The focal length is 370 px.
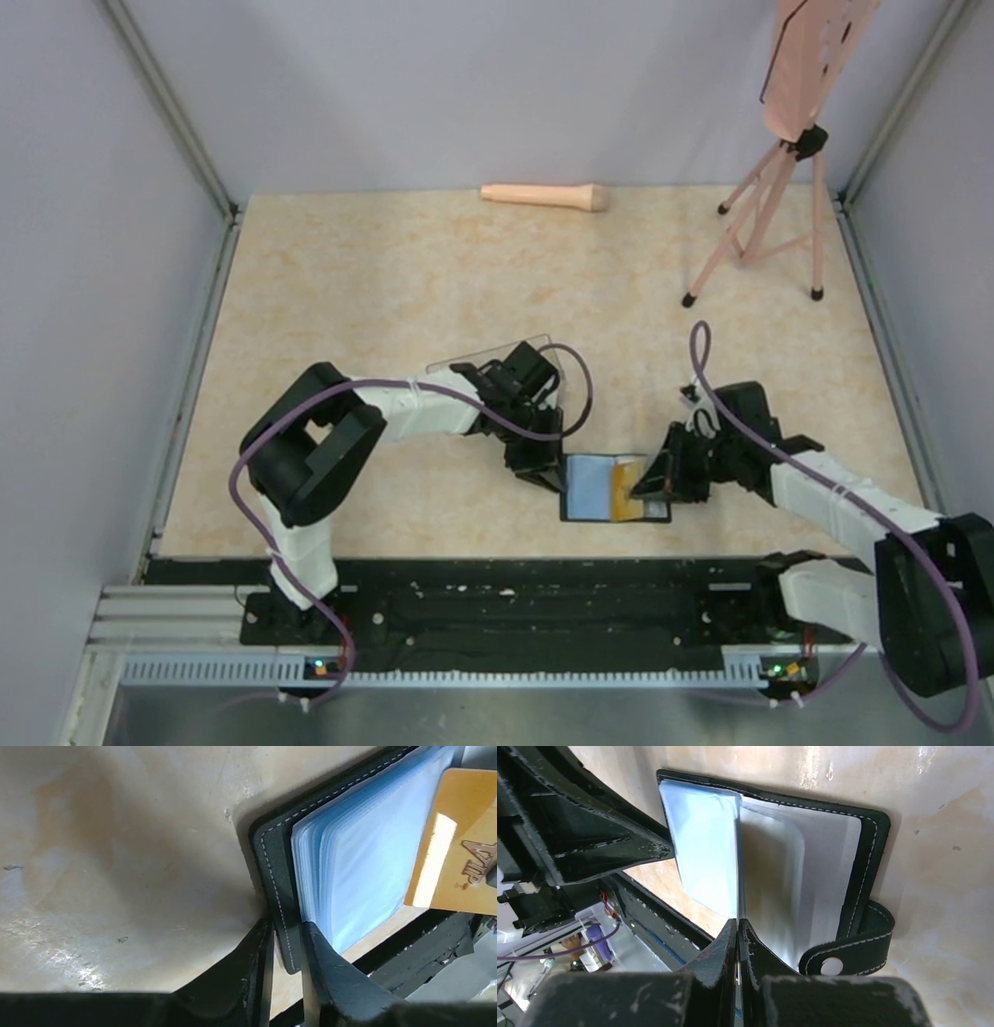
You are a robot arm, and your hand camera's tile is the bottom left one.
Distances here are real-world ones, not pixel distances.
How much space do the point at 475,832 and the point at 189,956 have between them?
0.411 feet

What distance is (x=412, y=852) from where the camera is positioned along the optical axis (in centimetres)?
15.2

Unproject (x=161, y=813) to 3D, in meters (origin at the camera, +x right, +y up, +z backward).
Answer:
(-0.021, 0.018, -0.093)

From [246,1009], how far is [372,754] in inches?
3.53

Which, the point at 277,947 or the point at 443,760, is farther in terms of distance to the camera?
the point at 277,947

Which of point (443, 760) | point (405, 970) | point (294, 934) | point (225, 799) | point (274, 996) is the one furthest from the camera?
point (405, 970)

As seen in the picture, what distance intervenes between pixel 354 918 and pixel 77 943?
0.358 ft

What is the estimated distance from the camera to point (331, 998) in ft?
0.24

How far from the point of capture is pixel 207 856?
0.11 m

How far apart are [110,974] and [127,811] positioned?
0.198 ft

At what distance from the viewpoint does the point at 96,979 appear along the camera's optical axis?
122 mm

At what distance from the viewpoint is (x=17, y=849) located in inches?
3.25

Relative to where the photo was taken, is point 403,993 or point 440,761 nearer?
point 440,761

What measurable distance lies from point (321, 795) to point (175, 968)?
0.08 meters

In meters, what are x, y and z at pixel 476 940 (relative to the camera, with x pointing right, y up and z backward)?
(0.223, -0.053, -0.340)

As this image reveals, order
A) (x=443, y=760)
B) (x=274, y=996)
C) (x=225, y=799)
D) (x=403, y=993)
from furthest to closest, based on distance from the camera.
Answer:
1. (x=403, y=993)
2. (x=274, y=996)
3. (x=443, y=760)
4. (x=225, y=799)

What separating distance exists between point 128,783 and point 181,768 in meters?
0.01

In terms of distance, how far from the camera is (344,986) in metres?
0.08

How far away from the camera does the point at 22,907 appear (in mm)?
92

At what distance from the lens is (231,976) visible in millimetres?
89

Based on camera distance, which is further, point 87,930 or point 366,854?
point 366,854

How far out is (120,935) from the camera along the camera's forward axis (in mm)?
114

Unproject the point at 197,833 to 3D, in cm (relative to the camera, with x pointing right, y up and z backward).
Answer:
(-1.4, 1.4, -10.3)
